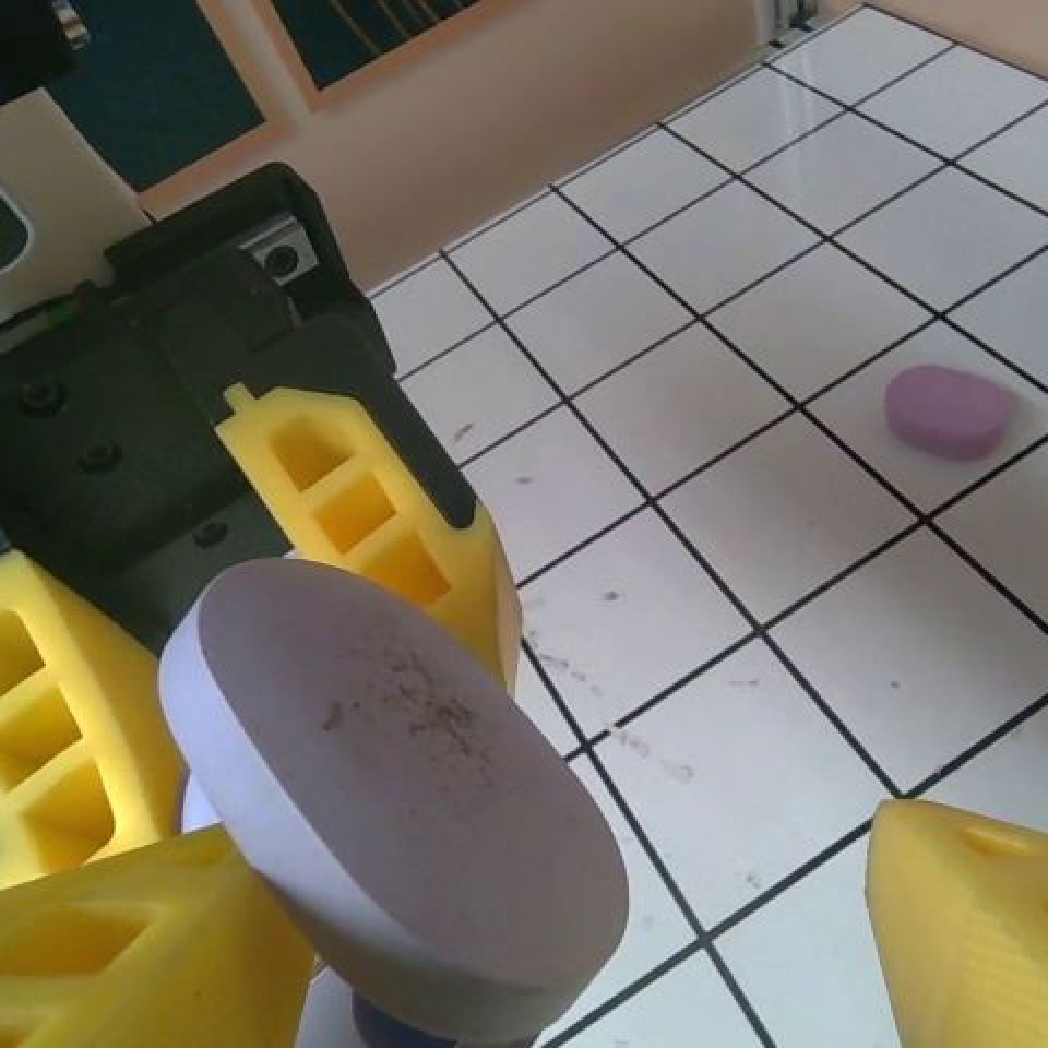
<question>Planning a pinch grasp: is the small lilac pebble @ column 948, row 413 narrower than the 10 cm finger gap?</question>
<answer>Yes.</answer>
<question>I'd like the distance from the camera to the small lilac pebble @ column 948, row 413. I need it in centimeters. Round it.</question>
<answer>43 cm.</answer>
